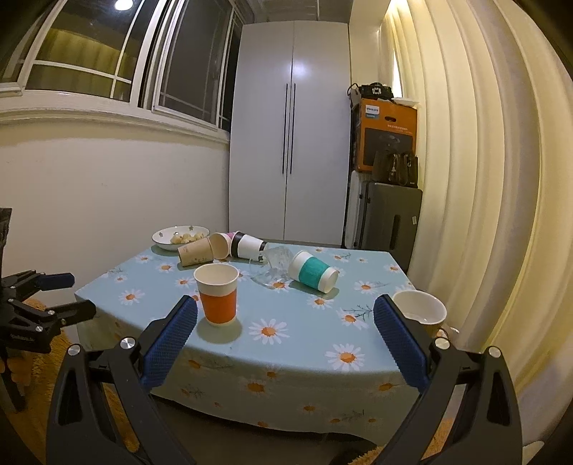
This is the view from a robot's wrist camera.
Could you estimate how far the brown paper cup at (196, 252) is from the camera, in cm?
Approximately 53.3 cm.
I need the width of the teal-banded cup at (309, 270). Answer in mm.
The teal-banded cup at (309, 270): about 60 mm.
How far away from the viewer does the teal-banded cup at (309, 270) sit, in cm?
It's about 45.4 cm away.
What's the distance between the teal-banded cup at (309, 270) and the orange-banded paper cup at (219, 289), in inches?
Somewhere around 8.2 in.
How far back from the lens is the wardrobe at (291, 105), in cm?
The depth is 157.7 cm.
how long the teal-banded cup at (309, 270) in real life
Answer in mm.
Roughly 104 mm.
